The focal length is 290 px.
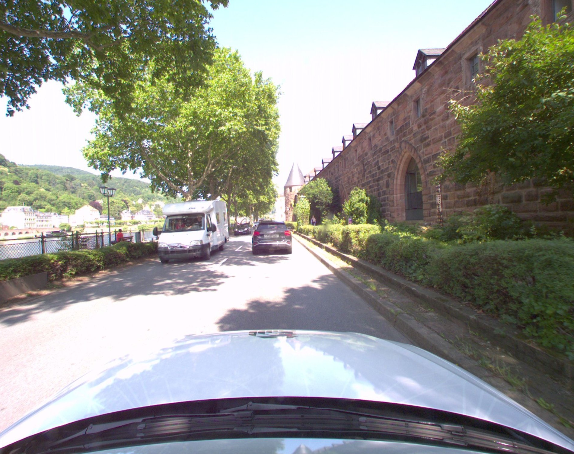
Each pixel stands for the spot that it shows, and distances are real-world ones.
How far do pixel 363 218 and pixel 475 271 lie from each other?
19.3m

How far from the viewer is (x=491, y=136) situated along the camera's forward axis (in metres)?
6.22

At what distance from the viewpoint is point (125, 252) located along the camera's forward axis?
1131cm

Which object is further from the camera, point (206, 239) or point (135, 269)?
point (206, 239)

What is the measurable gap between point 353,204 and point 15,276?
67.1ft

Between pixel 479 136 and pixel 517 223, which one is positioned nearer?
pixel 479 136

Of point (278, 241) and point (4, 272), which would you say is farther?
point (278, 241)

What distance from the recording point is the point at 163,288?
22.7ft

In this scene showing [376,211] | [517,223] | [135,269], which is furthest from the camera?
[376,211]

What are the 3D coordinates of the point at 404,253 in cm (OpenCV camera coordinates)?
(217, 48, 567)

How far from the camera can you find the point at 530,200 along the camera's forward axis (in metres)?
10.6

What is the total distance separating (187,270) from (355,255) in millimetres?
5362

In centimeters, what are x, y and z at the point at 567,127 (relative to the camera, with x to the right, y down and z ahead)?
(500, -178, 557)

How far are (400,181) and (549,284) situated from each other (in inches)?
763

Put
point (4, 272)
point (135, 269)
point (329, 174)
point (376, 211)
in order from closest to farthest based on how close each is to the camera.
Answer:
point (4, 272) → point (135, 269) → point (376, 211) → point (329, 174)

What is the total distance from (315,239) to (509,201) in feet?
29.7

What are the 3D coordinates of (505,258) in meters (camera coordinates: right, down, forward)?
(2.20, 0.31, 3.14)

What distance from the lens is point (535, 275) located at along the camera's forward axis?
2849 millimetres

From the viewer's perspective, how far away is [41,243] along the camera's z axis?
1217 centimetres

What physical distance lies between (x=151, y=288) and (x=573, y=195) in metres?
10.2

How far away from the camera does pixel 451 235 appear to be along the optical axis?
13.4 m

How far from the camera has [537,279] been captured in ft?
9.12

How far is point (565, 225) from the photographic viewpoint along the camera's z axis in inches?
376
